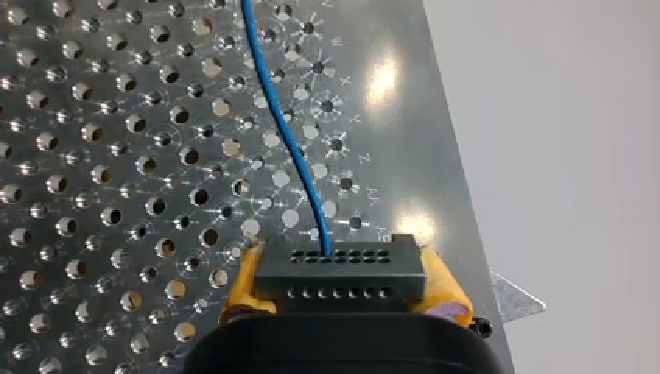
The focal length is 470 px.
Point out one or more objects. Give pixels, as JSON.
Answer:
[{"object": "connector", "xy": [341, 273]}]

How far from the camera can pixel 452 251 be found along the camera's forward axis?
0.238m

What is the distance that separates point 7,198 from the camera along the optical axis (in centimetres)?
21.2

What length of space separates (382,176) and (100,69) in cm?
14.4

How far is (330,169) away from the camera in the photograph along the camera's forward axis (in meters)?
0.232

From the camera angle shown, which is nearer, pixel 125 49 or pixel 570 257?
pixel 125 49

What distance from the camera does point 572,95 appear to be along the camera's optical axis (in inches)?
10.34

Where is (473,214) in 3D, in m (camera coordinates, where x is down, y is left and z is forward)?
(0.007, -0.073, 0.241)

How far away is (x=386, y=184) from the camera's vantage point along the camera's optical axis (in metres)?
0.236

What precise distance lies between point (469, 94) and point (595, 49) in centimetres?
8.0

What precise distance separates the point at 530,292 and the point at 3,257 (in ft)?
0.860

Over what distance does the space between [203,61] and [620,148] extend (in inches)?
9.12

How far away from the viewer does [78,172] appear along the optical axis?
0.217m

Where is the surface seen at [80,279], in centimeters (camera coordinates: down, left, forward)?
(3.6, 11.5, 21.5)

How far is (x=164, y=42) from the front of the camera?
226 mm

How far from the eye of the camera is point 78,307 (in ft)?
0.701

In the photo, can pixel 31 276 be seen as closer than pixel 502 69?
Yes
